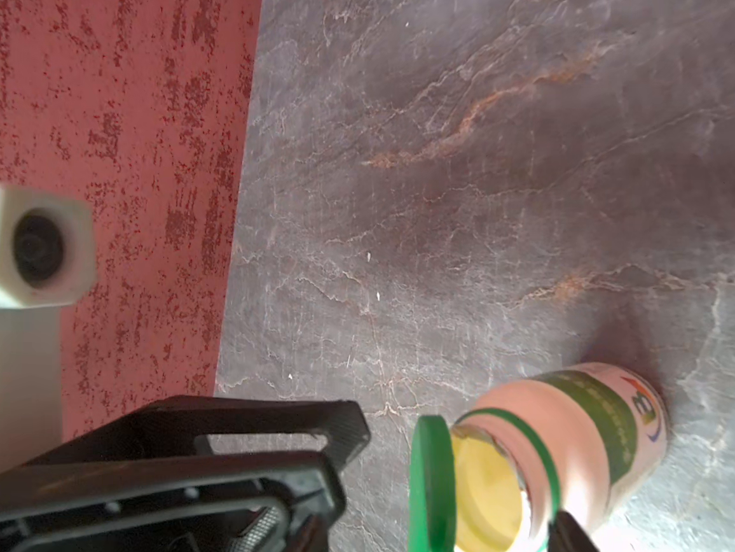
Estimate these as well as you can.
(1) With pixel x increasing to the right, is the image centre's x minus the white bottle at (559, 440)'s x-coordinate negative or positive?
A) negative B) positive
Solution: A
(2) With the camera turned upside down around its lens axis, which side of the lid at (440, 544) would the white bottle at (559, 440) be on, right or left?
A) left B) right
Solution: A
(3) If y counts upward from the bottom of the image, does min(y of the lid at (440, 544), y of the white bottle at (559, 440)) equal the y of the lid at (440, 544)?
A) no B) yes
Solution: B
